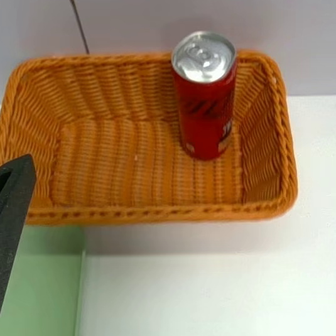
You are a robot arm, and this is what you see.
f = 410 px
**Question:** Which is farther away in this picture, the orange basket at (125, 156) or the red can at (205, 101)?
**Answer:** orange basket

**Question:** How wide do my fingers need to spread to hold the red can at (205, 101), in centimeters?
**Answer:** 5.2

